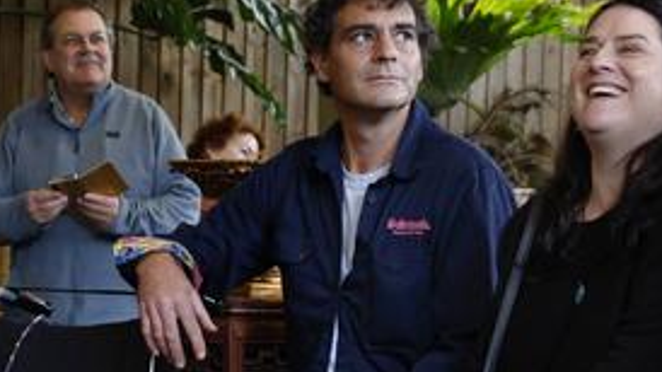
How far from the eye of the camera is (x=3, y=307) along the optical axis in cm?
424

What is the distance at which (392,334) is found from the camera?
3.72 metres

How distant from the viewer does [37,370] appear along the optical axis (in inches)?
159

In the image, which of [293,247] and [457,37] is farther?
[457,37]

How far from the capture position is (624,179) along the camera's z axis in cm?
320

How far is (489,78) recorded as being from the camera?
10835 millimetres

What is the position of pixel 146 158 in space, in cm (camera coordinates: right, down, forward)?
(-54, -8, 620)

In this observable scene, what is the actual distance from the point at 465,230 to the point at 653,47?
0.65 m

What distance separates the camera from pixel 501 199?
381 centimetres

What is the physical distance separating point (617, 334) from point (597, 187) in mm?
281

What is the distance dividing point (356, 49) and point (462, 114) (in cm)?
698

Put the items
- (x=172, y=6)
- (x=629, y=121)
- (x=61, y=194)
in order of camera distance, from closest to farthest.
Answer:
(x=629, y=121) < (x=61, y=194) < (x=172, y=6)

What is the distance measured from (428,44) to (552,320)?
97 centimetres

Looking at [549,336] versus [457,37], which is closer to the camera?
[549,336]

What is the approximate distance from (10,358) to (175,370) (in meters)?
0.34

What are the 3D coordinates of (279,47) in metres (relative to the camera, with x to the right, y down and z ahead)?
(-0.25, -0.67, 10.32)

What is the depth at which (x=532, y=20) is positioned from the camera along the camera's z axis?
951cm

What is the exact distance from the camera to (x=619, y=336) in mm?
3061

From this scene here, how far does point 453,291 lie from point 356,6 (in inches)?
22.7

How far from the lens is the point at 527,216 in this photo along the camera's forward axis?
335cm

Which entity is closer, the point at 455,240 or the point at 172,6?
the point at 455,240

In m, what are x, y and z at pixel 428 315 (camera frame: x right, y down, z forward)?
(0.17, 0.22, 3.72)

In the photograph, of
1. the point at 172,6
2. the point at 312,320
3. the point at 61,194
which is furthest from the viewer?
the point at 172,6
